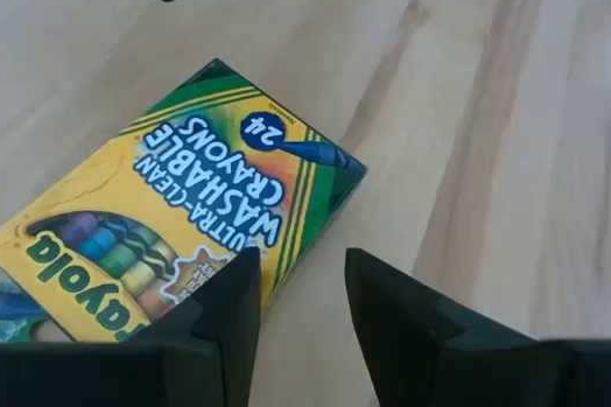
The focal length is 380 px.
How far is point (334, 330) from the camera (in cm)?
13.4
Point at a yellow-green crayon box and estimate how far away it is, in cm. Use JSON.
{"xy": [217, 179], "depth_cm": 12.9}
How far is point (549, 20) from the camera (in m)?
0.221
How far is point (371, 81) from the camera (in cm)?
18.6
